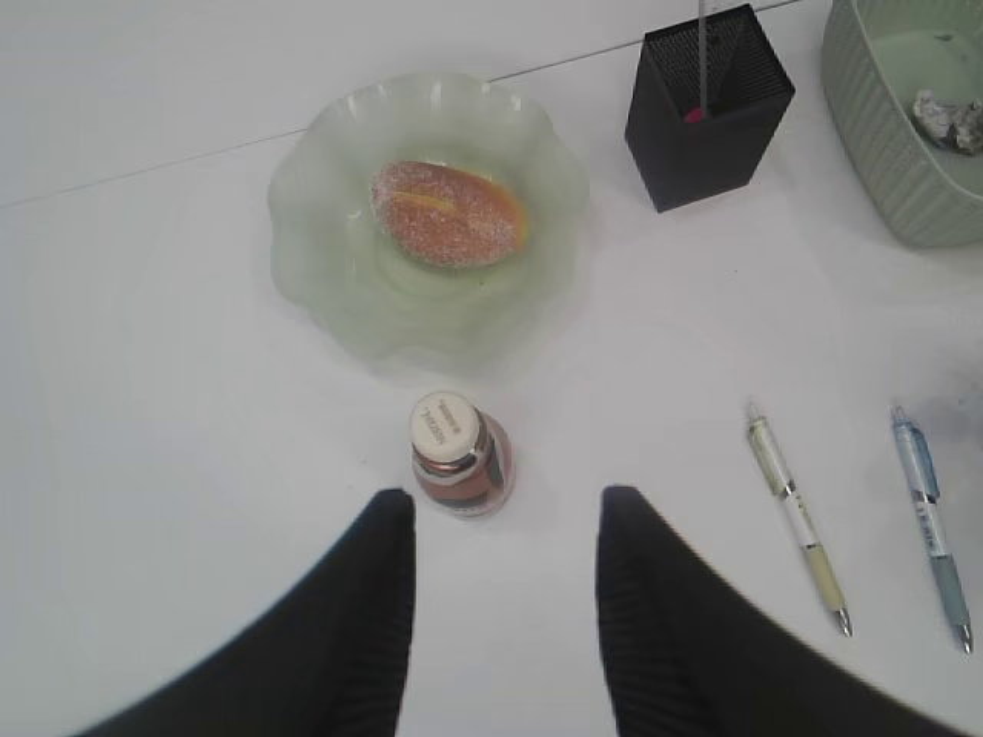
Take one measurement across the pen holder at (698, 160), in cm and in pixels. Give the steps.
True size ~ 12.0 cm
Opposite edges: (627, 131), (788, 80)
Size in pixels = sqrt((788 - 627)**2 + (131 - 80)**2) = 169 px
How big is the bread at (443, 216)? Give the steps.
True size ~ 10.9 cm
Opposite edges: (372, 199), (524, 237)
Size in pixels = sqrt((524 - 372)**2 + (237 - 199)**2) = 157 px
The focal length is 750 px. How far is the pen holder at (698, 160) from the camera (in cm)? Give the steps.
Depth = focal length * true size / size in pixels = 750 * 12.0 / 169 = 53.3 cm
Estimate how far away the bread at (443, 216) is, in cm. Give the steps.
Depth = focal length * true size / size in pixels = 750 * 10.9 / 157 = 52.1 cm
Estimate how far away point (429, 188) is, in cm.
50.1
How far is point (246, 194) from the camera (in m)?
0.583
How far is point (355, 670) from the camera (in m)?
0.076
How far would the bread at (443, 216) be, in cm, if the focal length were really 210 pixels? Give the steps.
Depth = focal length * true size / size in pixels = 210 * 10.9 / 157 = 14.6 cm
